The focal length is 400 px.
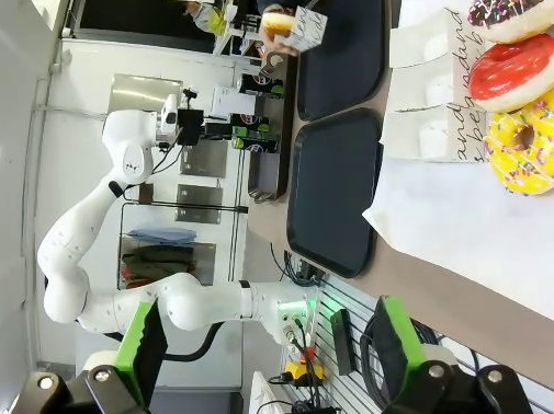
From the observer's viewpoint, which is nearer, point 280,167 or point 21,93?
point 280,167

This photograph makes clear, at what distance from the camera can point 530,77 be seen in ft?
0.784

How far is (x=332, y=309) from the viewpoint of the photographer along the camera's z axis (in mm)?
967

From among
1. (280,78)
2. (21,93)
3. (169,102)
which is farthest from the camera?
(21,93)

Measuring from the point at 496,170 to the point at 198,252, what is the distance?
4.011 m

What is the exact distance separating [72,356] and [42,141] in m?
2.361

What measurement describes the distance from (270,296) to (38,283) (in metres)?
3.484

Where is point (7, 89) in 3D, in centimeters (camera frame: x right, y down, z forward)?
(-226.8, -98.9, 270.1)

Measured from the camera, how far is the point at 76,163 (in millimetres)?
3661

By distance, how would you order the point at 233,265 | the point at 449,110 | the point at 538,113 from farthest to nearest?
the point at 233,265 > the point at 449,110 > the point at 538,113

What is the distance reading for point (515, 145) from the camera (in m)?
0.284

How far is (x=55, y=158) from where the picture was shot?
3.594 metres

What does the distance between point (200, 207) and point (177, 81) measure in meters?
1.334

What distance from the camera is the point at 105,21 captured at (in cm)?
364.0

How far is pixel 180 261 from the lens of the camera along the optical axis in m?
4.101

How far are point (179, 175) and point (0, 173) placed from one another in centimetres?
179.4

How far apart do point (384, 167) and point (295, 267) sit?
0.701 metres

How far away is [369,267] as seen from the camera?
56.6 centimetres

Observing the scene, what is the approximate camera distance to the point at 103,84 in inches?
143.62

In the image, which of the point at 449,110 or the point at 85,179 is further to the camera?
the point at 85,179

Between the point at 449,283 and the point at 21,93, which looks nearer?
the point at 449,283

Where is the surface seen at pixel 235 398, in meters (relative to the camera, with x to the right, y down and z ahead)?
(-0.446, 2.145, 4.082)

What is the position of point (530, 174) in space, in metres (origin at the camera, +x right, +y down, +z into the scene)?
(0.199, -0.024, 0.267)
